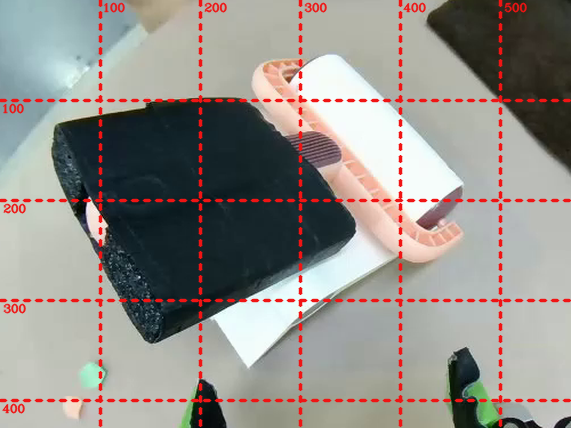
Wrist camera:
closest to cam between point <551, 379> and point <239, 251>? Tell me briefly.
Going with point <239, 251>.
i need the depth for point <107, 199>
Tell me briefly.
11.5 cm, roughly.
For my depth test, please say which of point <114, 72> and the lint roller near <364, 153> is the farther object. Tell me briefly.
Point <114, 72>.
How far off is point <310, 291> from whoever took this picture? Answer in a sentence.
The camera is 15.8 cm from point <310, 291>.
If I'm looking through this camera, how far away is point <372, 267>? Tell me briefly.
Approximately 18.2 cm.
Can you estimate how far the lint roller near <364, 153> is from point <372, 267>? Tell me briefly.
5.7 cm
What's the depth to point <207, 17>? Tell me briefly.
31.0 cm from the camera.
